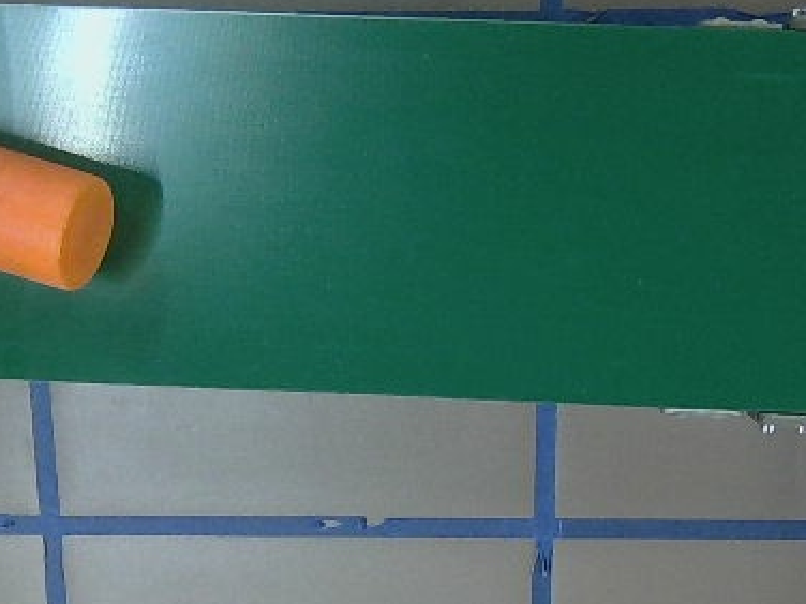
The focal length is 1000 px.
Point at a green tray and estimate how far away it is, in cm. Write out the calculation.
Location: (371, 204)
Edges: (386, 392), (402, 20)
Span in pixels = √((402 - 386)² + (392 - 20)²) = 372 px
Real span ≈ 14.6 cm
Distance from the camera = focal length × real span / span in pixels = 1000 × 14.6 / 372 = 39.2 cm
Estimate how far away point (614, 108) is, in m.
0.390
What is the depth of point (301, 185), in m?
0.398
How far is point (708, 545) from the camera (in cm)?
49.2
